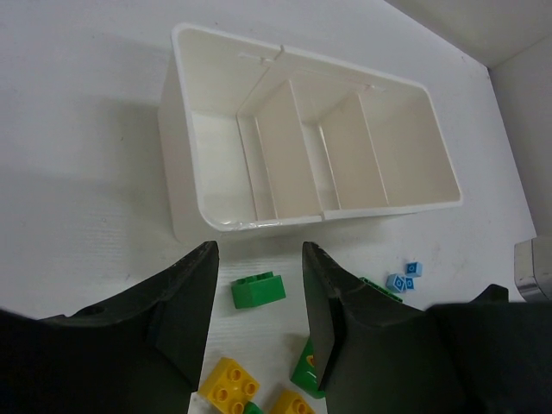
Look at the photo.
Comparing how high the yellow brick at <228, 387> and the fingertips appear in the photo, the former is lower.
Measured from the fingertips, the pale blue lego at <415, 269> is 31.5 centimeters away.
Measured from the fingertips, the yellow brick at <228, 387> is 14.7 centimeters away.
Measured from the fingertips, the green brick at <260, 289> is 12.3 centimeters away.
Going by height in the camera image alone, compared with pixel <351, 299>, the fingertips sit higher.
